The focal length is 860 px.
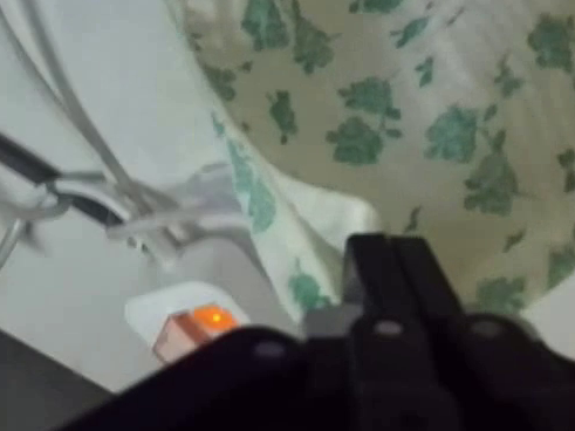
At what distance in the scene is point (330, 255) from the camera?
181mm

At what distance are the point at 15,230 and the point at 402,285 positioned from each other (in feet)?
1.44

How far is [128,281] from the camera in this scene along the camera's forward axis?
566 millimetres

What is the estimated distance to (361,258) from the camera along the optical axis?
158mm

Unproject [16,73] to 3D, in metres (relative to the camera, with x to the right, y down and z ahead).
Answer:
(-0.148, -0.078, 0.459)

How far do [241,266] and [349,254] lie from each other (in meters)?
0.33

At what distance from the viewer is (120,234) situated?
20.06 inches

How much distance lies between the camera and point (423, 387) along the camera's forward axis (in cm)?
10.7

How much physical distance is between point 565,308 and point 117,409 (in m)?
0.45

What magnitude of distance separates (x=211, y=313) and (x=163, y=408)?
391mm

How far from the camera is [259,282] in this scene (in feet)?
1.61

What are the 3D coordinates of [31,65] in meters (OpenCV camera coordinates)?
(-0.136, -0.080, 0.447)

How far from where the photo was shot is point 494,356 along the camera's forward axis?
124 mm

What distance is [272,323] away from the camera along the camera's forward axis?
1.627 feet

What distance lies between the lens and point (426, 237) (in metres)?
0.18

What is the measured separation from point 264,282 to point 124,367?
0.19 metres

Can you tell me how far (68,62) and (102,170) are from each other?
69 mm

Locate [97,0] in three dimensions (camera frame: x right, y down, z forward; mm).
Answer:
(-95, -107, 421)
